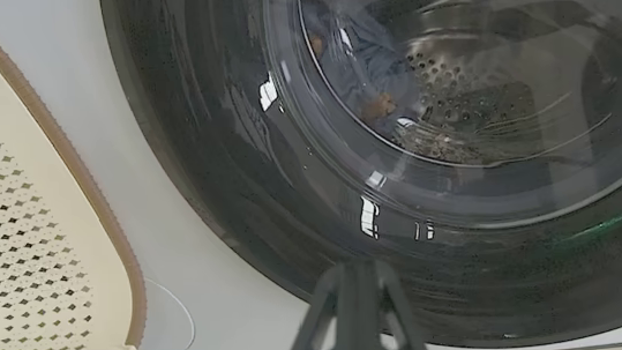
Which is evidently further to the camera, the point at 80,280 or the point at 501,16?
the point at 80,280

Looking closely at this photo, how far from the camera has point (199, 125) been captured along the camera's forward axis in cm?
39.1

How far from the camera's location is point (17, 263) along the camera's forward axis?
19.29 inches

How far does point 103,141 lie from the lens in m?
0.46

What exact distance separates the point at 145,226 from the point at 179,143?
0.13 m

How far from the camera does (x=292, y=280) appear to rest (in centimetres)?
42.5

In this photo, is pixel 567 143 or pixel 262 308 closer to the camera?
pixel 567 143

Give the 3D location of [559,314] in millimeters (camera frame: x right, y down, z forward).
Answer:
(179, 102, 388)

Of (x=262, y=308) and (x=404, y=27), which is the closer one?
(x=404, y=27)

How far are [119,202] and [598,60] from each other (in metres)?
0.39

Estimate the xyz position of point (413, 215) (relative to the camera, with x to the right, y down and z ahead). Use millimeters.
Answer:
(78, 31, 420)

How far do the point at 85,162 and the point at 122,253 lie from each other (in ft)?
0.26

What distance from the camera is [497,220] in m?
0.40

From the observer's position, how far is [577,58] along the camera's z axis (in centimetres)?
35.8

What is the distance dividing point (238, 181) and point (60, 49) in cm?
16.2

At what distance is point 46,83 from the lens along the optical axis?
44.3cm

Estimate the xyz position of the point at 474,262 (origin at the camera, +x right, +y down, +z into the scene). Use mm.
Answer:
(120, 65, 403)

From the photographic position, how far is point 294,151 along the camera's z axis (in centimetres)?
40.8

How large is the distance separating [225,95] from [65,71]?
13.6 centimetres

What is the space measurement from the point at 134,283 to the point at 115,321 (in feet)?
0.11

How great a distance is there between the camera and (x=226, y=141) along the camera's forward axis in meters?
0.39
